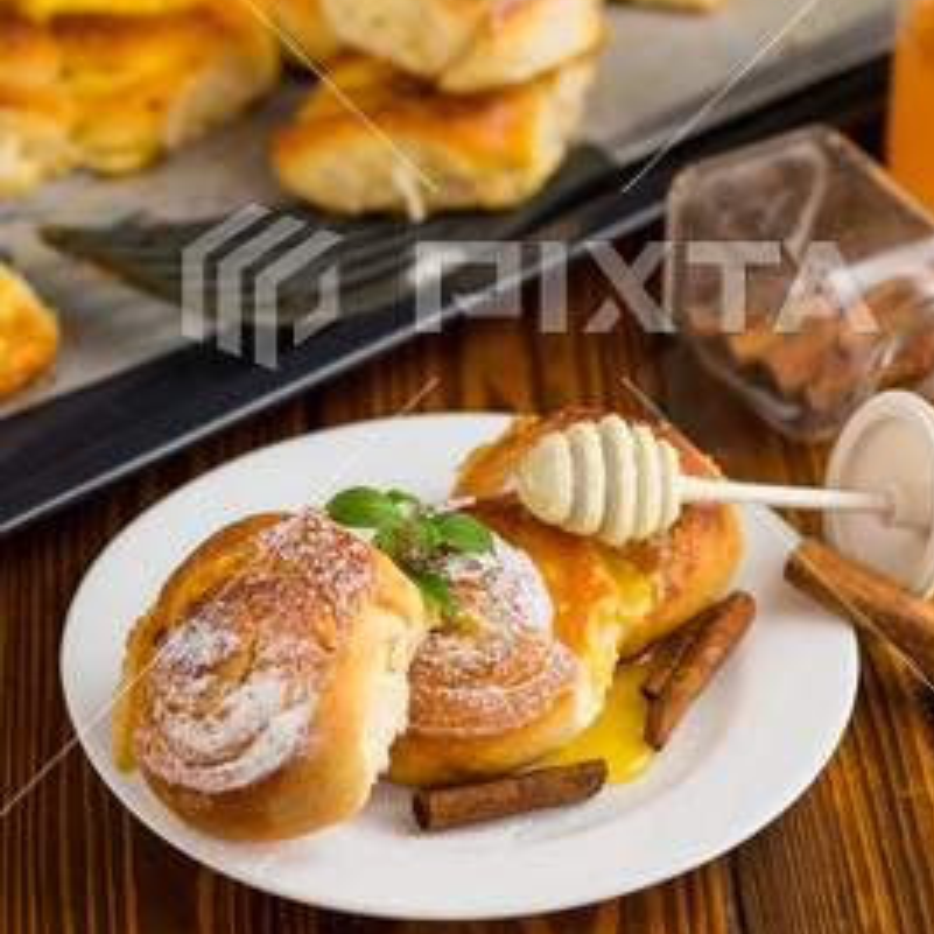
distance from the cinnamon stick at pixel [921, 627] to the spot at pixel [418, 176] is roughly 29.1 centimetres
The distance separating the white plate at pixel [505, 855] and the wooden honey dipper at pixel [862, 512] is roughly 18.0 centimetres.
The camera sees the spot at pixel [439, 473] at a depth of 97.4 centimetres.
